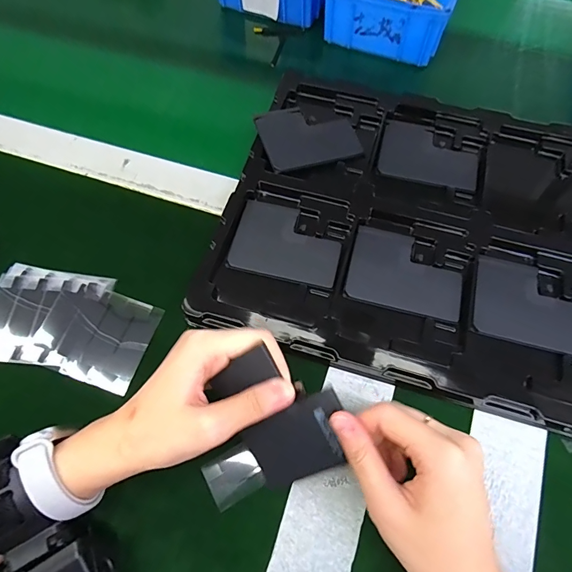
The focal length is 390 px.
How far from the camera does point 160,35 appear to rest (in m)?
1.444

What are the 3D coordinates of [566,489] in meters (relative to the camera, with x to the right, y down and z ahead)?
(0.192, 0.140, 0.265)

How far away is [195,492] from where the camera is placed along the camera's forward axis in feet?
0.877

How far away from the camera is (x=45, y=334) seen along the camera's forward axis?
1.026 ft

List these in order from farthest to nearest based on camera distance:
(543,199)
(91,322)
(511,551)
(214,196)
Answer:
(543,199)
(214,196)
(91,322)
(511,551)

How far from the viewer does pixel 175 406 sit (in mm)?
215

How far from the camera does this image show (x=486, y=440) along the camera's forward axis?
0.279m

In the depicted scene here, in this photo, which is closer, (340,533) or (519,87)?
(340,533)

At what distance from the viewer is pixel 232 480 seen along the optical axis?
0.888 ft

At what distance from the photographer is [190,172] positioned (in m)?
0.376

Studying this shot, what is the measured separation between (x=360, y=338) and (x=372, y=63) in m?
0.352

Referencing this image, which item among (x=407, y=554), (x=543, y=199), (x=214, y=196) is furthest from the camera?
(x=543, y=199)

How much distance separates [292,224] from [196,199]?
99 mm

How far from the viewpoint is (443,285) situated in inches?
12.31

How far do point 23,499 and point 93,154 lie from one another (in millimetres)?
312

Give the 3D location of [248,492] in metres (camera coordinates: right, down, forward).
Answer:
(-0.026, 0.143, 0.267)

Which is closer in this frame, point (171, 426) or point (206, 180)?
point (171, 426)

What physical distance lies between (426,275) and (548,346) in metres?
0.101

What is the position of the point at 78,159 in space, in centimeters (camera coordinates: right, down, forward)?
(-21.1, -12.9, 39.3)

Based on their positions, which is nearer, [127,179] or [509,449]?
[509,449]

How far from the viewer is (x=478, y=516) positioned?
19.9 cm

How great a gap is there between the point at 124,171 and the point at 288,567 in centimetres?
36.1

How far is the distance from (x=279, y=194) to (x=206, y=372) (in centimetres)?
18.6
